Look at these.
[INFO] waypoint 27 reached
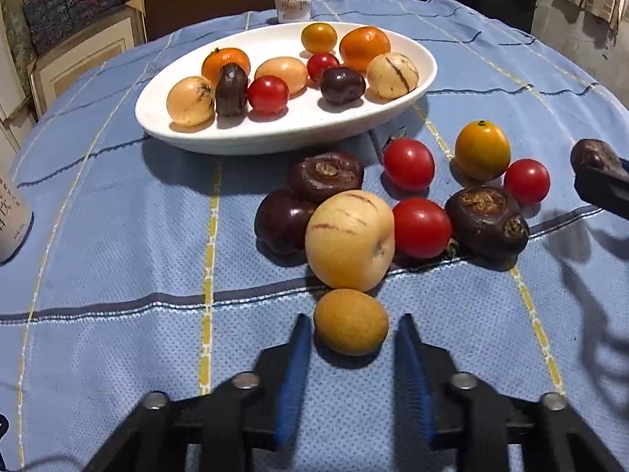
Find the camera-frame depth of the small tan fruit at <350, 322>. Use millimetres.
The range from the camera to the small tan fruit at <350, 322> is 108mm.
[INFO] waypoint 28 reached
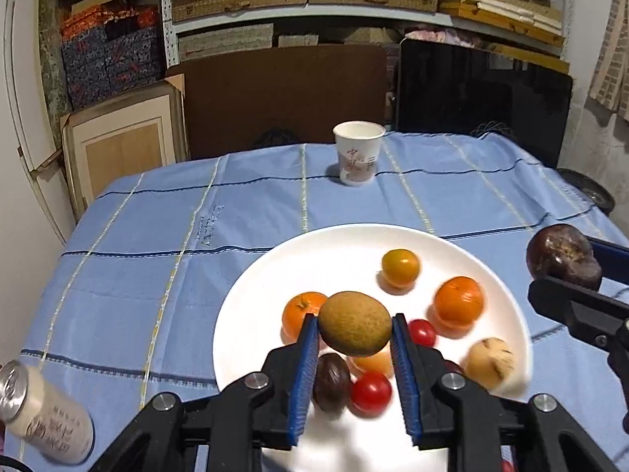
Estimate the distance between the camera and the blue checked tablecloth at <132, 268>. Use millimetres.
The distance from the camera to the blue checked tablecloth at <132, 268> is 307mm.
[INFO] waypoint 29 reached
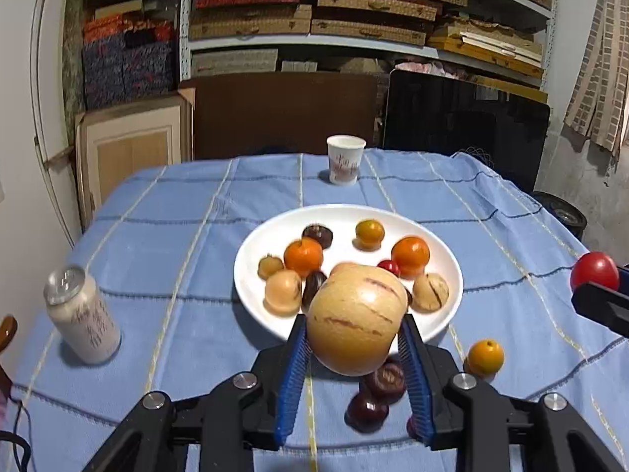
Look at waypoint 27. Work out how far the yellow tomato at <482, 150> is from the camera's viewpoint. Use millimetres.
The picture puts the yellow tomato at <482, 150> at a depth of 166mm.
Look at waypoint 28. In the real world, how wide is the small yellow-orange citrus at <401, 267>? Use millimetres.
The span of the small yellow-orange citrus at <401, 267> from edge to edge is 38mm.
